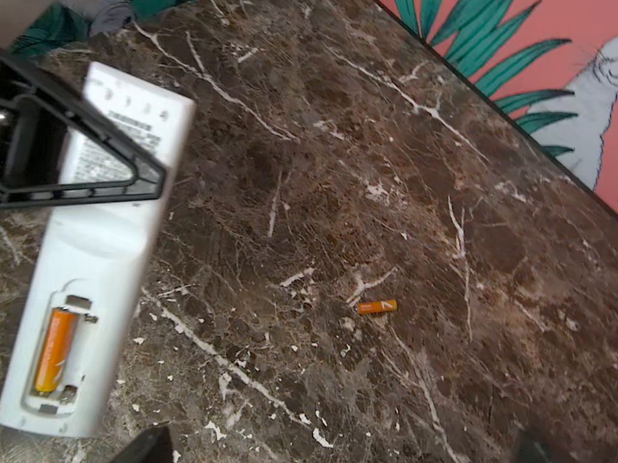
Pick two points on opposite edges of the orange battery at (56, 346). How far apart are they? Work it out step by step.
True span: about 4.4 cm
Opposite edges: (44, 394), (66, 310)
Apparent span = sqrt((66 - 44)^2 + (394 - 310)^2) = 87 px
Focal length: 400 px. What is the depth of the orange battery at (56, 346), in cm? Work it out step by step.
Depth = focal length * true span / apparent span = 400 * 4.4 / 87 = 20.2 cm
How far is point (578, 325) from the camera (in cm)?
45.7
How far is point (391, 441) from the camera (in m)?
0.371
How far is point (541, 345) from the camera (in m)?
0.438
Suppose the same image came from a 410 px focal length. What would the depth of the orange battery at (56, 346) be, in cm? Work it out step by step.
Depth = focal length * true span / apparent span = 410 * 4.4 / 87 = 20.7 cm
